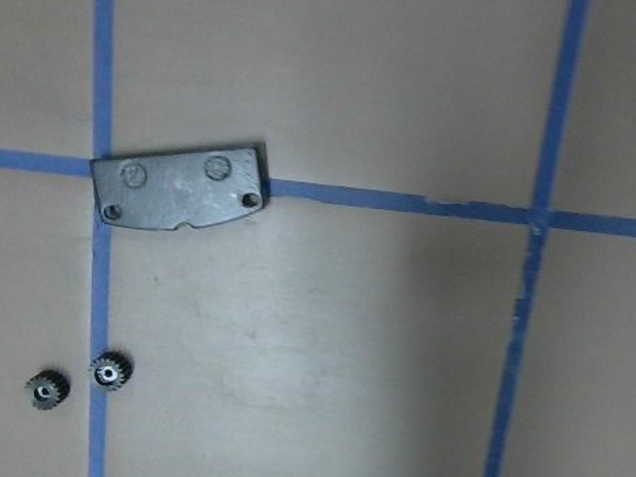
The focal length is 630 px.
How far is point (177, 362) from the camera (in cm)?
37.3
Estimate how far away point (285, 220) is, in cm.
35.2
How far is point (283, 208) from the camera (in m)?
0.350
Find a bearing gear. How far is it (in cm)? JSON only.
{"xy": [48, 386], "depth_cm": 36.6}
